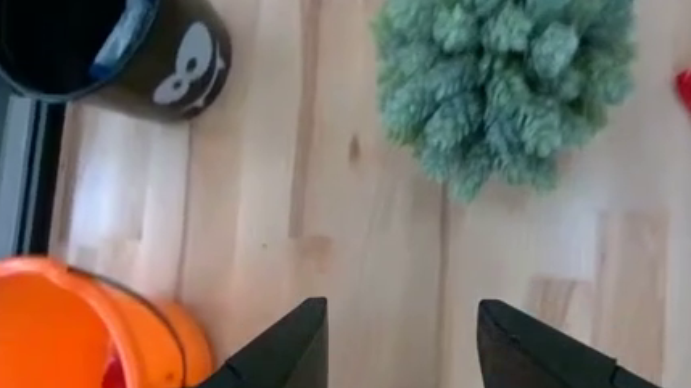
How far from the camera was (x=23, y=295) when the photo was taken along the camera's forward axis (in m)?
0.34

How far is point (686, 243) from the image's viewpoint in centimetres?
32.8

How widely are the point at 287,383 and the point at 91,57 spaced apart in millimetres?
454

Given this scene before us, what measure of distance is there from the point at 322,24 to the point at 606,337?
1.021 feet

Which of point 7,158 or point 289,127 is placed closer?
point 289,127

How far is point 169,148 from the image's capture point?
448 mm

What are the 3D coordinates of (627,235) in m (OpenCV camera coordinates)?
(0.187, 0.028, 0.339)

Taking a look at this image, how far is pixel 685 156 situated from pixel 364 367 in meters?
0.26

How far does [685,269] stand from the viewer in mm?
325

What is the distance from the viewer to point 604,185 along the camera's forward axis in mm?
348

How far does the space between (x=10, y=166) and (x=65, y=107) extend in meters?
1.35

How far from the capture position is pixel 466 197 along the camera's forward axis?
0.28 metres

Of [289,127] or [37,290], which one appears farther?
[289,127]

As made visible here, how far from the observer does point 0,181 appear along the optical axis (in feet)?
5.28

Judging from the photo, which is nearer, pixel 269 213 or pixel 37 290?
pixel 37 290

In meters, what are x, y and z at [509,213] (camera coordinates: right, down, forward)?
(0.115, 0.014, 0.362)

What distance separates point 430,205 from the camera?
37.8 centimetres

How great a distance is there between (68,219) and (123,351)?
0.24 metres

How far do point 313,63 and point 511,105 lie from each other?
20.9 centimetres

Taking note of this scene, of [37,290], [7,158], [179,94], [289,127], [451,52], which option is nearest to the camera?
[451,52]

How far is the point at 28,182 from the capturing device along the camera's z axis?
1.524 feet

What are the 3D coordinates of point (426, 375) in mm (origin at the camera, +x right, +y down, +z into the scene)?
(57, 129, 359)

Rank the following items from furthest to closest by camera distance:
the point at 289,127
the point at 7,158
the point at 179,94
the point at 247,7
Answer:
the point at 7,158 → the point at 247,7 → the point at 289,127 → the point at 179,94
